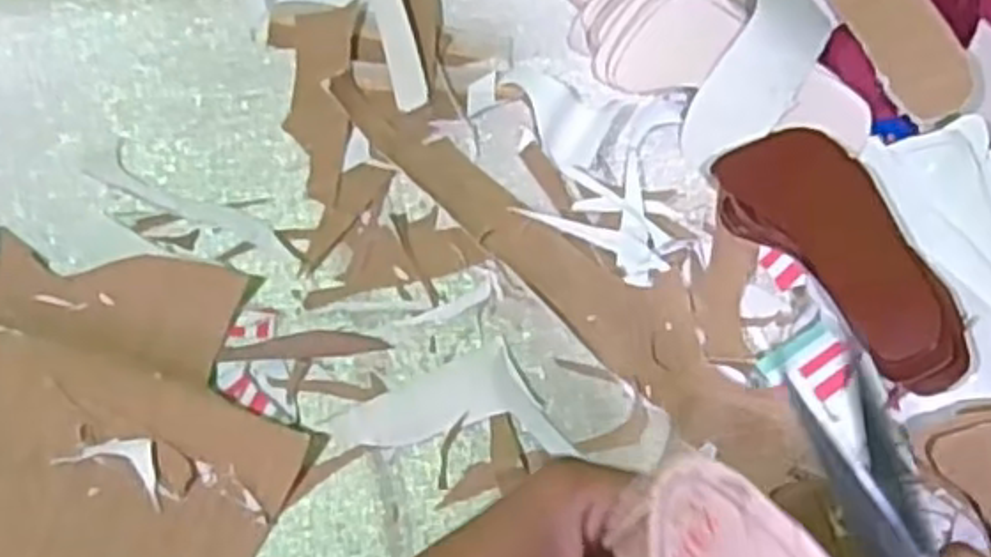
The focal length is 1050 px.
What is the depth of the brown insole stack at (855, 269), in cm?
67.2
